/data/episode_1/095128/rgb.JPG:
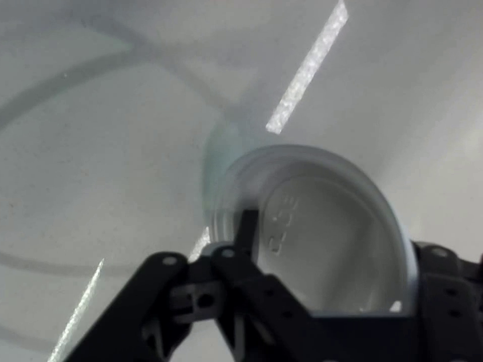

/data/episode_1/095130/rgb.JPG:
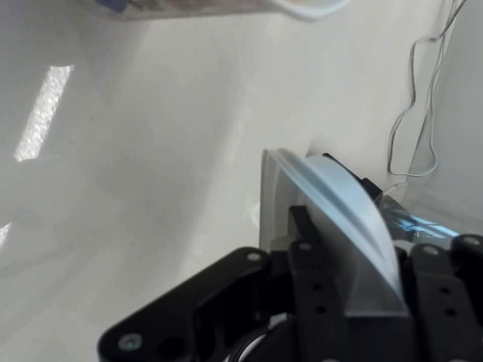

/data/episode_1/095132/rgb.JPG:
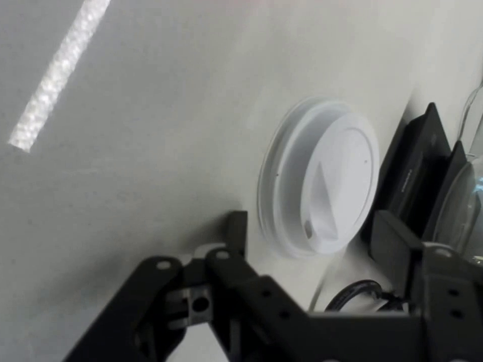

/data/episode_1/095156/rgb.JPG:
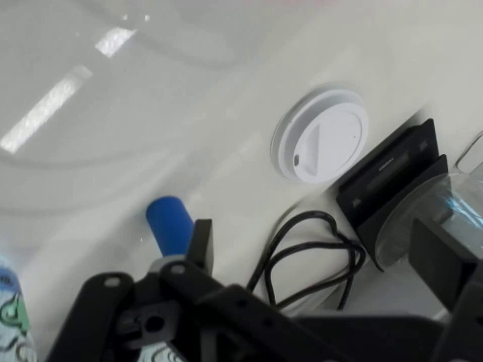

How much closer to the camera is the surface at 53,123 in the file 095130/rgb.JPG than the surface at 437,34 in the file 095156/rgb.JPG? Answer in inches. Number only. 5.6
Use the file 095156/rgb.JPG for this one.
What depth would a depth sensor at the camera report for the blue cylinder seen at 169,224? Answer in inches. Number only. 10.0
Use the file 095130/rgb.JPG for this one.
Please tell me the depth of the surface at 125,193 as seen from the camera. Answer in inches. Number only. 7.6
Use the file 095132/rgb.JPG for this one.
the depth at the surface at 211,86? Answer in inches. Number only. 5.4
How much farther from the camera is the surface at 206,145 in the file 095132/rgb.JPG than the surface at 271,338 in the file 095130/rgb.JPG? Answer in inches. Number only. 2.1
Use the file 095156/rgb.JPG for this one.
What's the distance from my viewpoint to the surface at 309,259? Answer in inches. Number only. 16.5
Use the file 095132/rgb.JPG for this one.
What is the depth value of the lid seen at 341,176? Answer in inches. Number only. 7.7
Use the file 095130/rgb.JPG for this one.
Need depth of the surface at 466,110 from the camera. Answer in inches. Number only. 15.8
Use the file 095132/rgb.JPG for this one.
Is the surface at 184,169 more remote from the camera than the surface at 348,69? No
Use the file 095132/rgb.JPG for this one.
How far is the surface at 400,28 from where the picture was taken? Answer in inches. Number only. 9.2
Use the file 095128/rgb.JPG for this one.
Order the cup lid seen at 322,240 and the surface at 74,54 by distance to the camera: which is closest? surface at 74,54
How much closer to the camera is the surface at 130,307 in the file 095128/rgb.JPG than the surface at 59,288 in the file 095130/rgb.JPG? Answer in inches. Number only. 3.3
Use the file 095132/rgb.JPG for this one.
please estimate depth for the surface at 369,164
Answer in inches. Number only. 8.4
